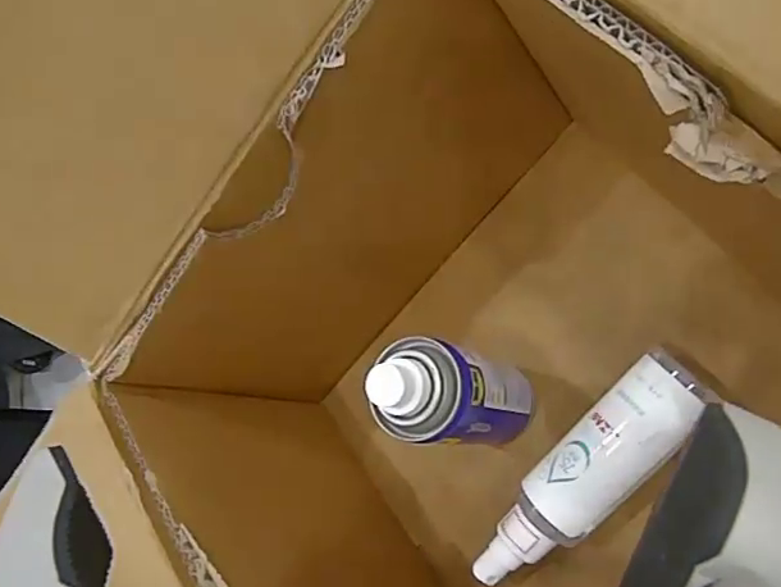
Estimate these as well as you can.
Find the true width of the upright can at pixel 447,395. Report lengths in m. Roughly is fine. ~0.04 metres
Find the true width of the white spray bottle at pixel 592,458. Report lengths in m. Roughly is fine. ~0.04 metres
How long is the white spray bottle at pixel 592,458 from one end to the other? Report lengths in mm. ~138 millimetres
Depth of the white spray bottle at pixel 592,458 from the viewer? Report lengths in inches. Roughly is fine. ~11 inches
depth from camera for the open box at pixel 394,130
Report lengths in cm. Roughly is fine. ~27 centimetres
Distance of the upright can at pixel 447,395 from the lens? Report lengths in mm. ~259 millimetres
